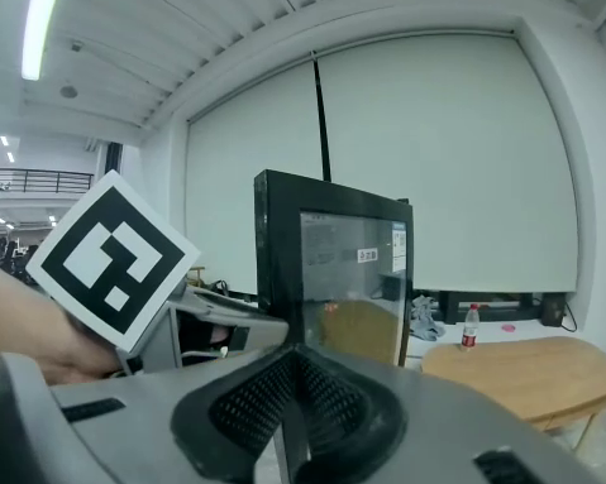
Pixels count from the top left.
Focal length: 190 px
camera range to point (268, 89): 144 centimeters
camera range to point (349, 133): 121 centimeters
camera range to point (449, 321): 101 centimeters
camera range to point (328, 177): 131 centimeters
camera range to point (162, 245): 9 centimeters
camera range to point (297, 133): 136 centimeters
viewer distance to point (181, 139): 190 centimeters
